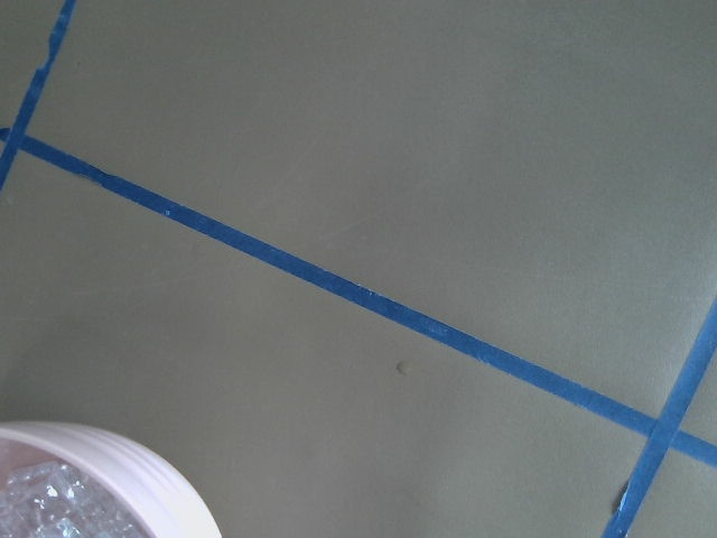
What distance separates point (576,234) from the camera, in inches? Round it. Depth: 10 inches.
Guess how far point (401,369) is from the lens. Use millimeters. Close to 276 millimeters.
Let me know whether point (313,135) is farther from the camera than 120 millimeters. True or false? True.
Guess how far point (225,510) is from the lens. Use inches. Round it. The camera is 11 inches from point (225,510).
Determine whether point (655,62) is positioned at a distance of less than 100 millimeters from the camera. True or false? False.
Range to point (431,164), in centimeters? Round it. Roughly 28 centimeters from the viewpoint.
